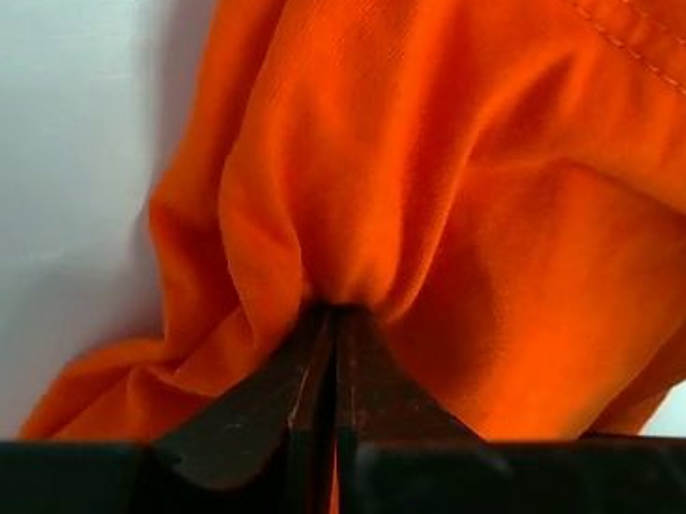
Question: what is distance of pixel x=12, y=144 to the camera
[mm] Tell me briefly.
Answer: Along the camera's viewing axis, pixel x=12, y=144 is 104 mm out.

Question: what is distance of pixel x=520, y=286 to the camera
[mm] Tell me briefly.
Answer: Along the camera's viewing axis, pixel x=520, y=286 is 149 mm out.

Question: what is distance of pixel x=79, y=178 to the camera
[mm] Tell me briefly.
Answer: Along the camera's viewing axis, pixel x=79, y=178 is 111 mm out.

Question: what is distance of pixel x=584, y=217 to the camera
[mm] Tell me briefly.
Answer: Along the camera's viewing axis, pixel x=584, y=217 is 149 mm out.

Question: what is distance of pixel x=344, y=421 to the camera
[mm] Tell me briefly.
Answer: Along the camera's viewing axis, pixel x=344, y=421 is 87 mm out.

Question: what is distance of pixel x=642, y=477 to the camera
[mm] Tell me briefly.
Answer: Along the camera's viewing axis, pixel x=642, y=477 is 32 mm out.

